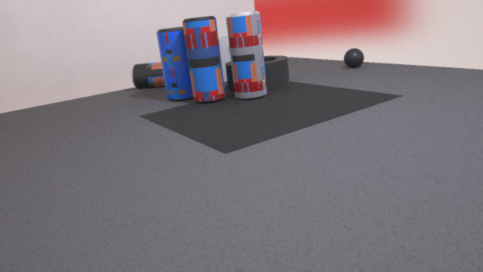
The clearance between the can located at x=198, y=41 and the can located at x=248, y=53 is 16mm.
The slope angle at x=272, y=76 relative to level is 90 deg.
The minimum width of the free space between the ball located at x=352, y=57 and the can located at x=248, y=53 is 231mm.
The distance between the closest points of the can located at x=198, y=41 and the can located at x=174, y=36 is 10mm.
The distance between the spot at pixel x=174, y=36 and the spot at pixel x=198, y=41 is 62mm.
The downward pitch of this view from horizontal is 17 deg.
